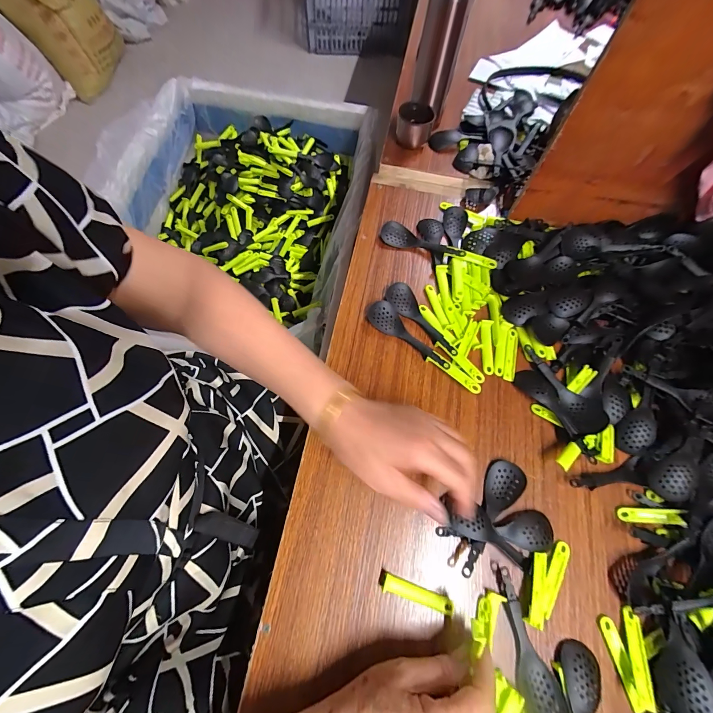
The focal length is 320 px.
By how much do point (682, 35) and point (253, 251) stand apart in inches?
32.01

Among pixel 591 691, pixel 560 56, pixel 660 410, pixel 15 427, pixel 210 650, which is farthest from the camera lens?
pixel 560 56

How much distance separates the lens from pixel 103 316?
0.677ft

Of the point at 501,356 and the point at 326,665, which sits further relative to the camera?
the point at 501,356

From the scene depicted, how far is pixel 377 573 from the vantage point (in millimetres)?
338

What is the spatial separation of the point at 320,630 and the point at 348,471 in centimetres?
15.0

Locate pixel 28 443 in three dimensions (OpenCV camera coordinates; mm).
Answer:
(-169, 45, 166)

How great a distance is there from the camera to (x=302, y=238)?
915mm

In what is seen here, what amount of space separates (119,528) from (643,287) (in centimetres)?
63.9

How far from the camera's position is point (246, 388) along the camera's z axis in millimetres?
505

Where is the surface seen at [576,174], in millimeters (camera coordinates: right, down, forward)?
(305, -253, 447)

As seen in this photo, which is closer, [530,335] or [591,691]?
[591,691]

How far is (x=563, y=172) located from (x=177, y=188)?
1050 millimetres

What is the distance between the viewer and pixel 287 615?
0.319 m

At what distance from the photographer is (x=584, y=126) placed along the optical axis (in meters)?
0.394

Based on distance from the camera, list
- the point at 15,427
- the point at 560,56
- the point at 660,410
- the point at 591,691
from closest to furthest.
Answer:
1. the point at 15,427
2. the point at 591,691
3. the point at 660,410
4. the point at 560,56

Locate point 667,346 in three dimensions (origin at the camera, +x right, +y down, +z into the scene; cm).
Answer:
(41.0, -1.3, 42.5)

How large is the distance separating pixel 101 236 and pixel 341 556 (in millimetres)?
352

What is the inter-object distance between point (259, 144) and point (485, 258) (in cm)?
79.4

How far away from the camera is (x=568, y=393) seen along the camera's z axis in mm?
414

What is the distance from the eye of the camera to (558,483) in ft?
1.256

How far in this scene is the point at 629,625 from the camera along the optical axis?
1.088ft
